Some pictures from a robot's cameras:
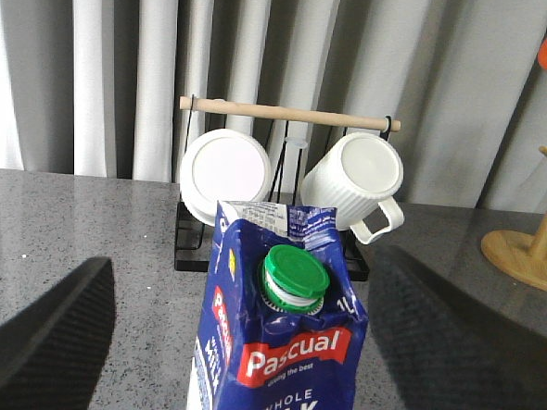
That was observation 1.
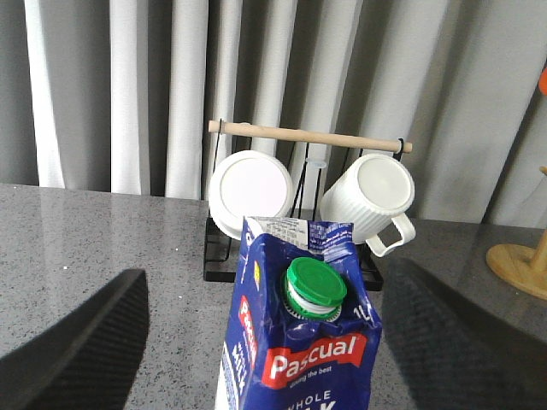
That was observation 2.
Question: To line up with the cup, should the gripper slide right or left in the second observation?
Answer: Right.

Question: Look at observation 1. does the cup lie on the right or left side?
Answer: Right.

